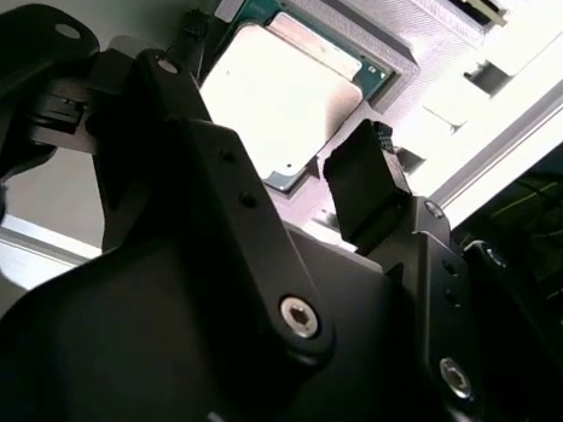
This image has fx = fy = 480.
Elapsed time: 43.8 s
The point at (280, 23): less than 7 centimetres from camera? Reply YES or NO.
NO
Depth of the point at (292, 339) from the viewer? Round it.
about 7 centimetres
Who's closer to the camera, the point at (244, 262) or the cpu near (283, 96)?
the point at (244, 262)
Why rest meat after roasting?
Resting lets the juices settle, so less runs out when the meat is cut.
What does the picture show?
A black robot gripper is close to a computer chip with a silver metal top, sitting in a light-coloured holder.
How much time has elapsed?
43.8 s
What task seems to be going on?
Handling a computer chip
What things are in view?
Black gripper fingers with screws, a silver-topped chip on a green board, a light-coloured holder, and some dark wires on the right.
